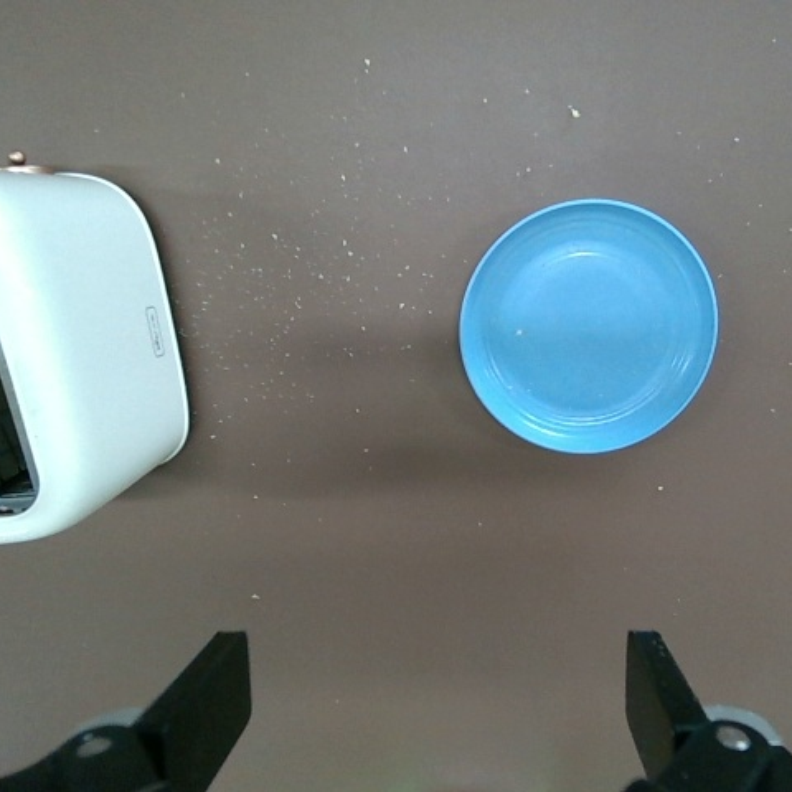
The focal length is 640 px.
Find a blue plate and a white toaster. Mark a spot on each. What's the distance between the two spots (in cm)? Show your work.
Blue plate: at (591, 304), depth ≈ 50.1 cm
White toaster: at (66, 388), depth ≈ 37.6 cm
Offset across the image ≈ 33.9 cm
Depth offset = 50.1 - 37.6 = 12.5 cm
Straight-line distance = √(offset across the image² + depth offset²) = √(33.9² + 12.5²) = 36.1 cm
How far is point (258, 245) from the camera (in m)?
0.498
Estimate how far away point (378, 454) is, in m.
0.548
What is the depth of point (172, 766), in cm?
11.3
